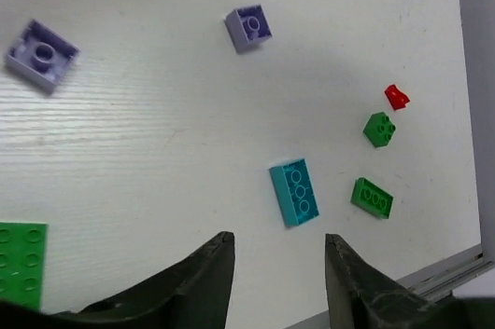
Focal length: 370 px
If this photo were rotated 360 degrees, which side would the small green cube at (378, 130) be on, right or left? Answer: right
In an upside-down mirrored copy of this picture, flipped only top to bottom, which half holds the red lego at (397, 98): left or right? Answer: right
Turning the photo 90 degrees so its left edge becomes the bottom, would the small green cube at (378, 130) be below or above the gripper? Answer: above
